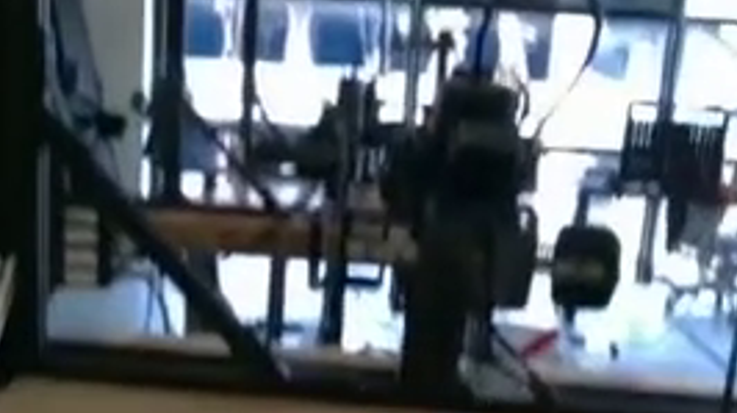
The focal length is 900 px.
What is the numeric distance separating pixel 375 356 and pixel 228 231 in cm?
110.8

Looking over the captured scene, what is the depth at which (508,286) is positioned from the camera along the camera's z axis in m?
0.600

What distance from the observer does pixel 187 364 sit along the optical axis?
83.1 centimetres

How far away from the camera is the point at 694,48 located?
4.112 m

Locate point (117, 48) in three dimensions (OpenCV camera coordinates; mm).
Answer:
(-1054, -651, 3876)

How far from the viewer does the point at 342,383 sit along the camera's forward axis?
2.639ft

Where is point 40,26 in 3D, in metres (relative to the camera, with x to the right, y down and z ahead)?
(-0.286, -0.154, 0.805)

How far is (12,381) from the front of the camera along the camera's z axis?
0.807 metres

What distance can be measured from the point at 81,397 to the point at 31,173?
20.7 cm

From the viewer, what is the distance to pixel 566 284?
61.2cm

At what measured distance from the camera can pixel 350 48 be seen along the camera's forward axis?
3786 millimetres

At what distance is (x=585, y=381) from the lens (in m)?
0.866

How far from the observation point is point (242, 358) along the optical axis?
828 mm

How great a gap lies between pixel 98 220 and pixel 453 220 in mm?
396

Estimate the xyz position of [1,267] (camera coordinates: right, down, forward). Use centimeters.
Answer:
(-33.5, 5.7, 81.6)
